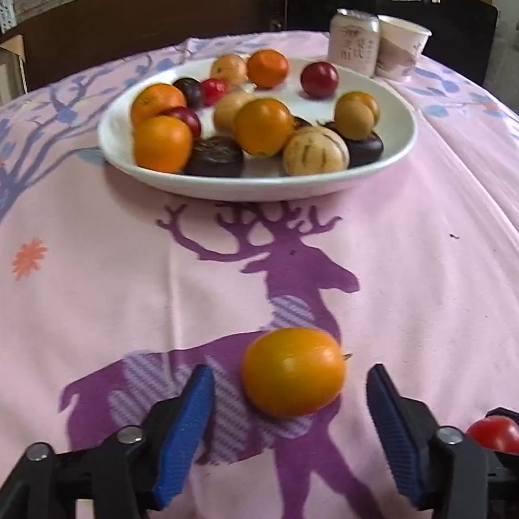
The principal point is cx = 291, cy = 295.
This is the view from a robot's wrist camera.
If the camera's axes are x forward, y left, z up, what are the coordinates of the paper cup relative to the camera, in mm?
305, -141, 317

